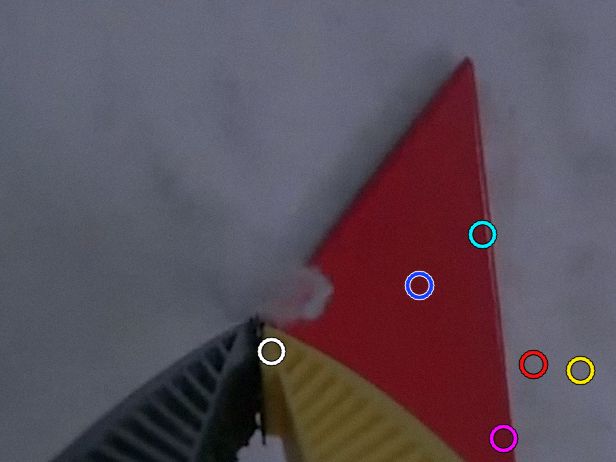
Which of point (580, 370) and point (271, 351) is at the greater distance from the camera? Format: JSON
{"estimate": "point (580, 370)"}
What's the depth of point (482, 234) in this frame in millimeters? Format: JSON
{"estimate_mm": 133}
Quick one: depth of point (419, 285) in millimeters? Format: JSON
{"estimate_mm": 133}
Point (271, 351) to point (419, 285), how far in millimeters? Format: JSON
{"estimate_mm": 32}
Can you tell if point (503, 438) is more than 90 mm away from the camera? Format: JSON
{"estimate": true}
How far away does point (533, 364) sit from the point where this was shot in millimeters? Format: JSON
{"estimate_mm": 144}
